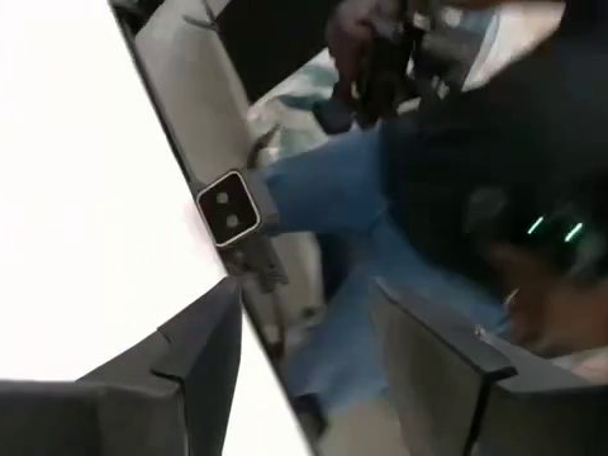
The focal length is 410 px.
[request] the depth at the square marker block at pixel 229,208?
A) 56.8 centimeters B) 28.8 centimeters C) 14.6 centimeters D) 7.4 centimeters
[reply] B
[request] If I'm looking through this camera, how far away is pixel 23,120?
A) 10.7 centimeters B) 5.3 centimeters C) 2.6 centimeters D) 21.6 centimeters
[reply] D
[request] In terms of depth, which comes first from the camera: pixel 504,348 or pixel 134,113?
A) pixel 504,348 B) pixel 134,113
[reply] A
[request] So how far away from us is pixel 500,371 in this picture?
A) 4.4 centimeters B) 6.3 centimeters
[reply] B
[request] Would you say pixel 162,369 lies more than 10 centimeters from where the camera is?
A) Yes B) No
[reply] B
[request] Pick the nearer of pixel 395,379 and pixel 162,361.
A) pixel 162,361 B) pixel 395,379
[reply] A
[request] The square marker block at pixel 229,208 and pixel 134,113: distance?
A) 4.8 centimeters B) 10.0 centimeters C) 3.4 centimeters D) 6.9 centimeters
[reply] B
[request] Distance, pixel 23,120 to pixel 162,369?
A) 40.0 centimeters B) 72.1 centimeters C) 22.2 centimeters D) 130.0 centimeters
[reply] C
